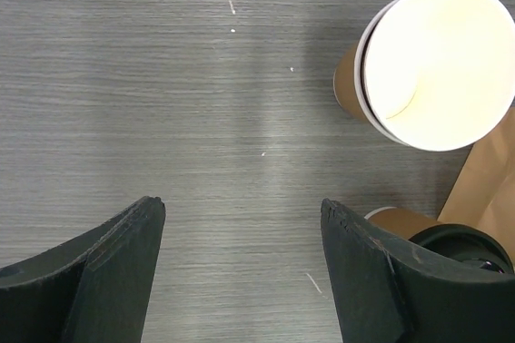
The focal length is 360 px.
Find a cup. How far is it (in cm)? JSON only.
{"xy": [430, 73], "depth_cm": 25.4}
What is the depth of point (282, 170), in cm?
30.1
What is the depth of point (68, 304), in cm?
7.1
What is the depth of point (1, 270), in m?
0.08
